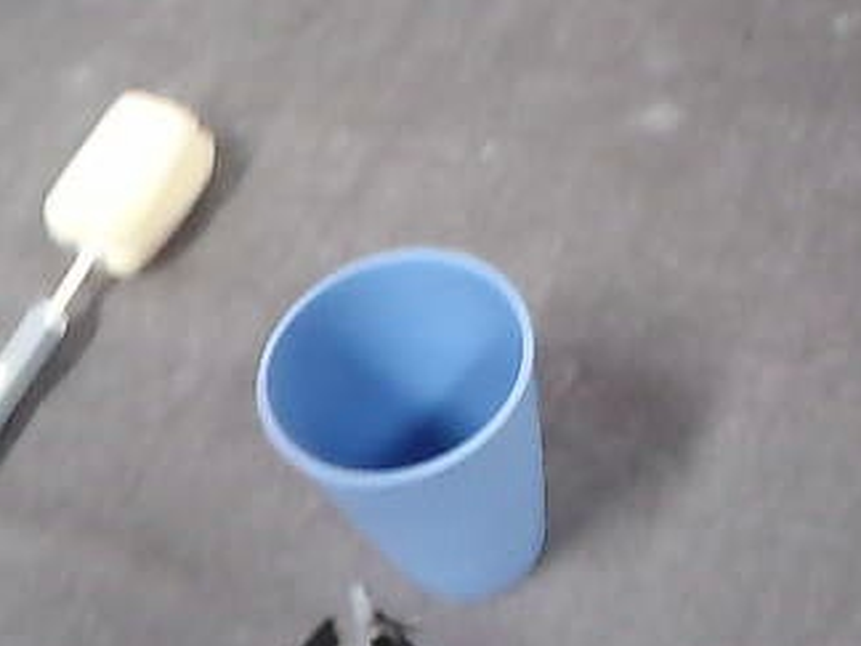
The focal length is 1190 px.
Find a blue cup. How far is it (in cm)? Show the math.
Position in the image: (394, 389)
Endpoints: (387, 252), (411, 576)
Span in pixels = sqrt((411 - 387)^2 + (576 - 252)^2) = 325 px
Actual span ≈ 10.4 cm
Depth = focal length * actual span / span in pixels = 1190 * 10.4 / 325 = 38.1 cm
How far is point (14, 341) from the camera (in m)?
0.52
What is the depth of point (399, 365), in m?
0.40
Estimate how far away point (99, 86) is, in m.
0.63
